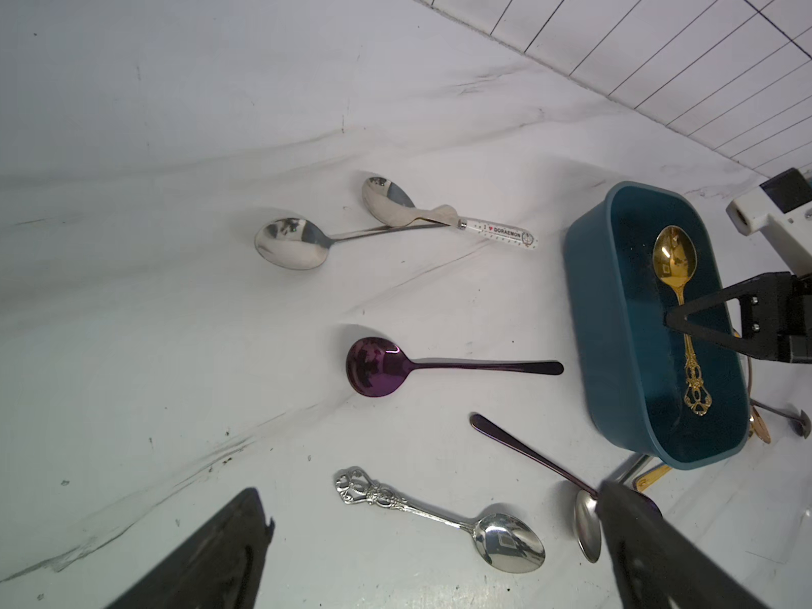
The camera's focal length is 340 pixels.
Which object has less sideways clearance from the picture's right border, the gold spoon near (676, 261) or the purple spoon near (378, 364)?
the gold spoon
Which direction, right or left as seen by the camera, moves the gold spoon near (676, 261) horizontally farther from the printed white handle near (514, 235)?
right
Scrolling through this picture from its lower end, which of the printed white handle near (514, 235) or the purple spoon near (378, 364) do you come across first?
the purple spoon
Answer true or false: the purple spoon near (378, 364) is to the right of the printed white handle near (514, 235).
false
Suppose someone nudged the round silver spoon near (507, 544) farther from the gripper. In the camera's view, would it shift right or left?
right
Picture a shutter sliding down over the image from the top. Which gets covered first: the purple spoon near (378, 364) or the printed white handle near (514, 235)?
the printed white handle
